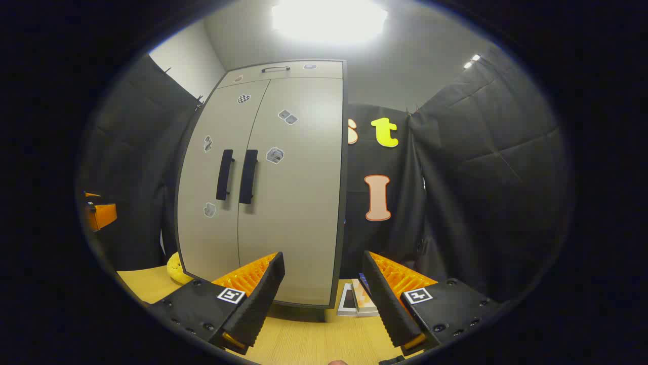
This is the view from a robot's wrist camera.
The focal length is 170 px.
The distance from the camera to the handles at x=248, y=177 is 13.2 inches.
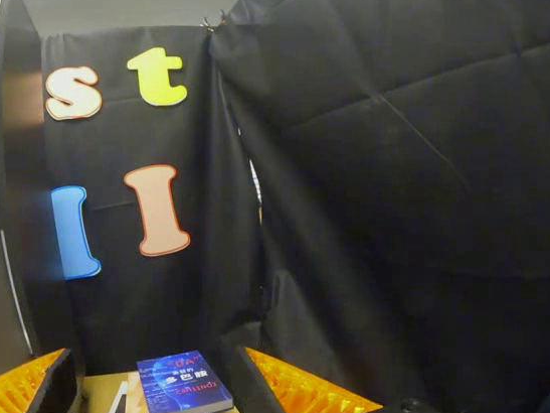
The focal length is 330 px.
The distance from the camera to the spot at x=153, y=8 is 39.9 inches.
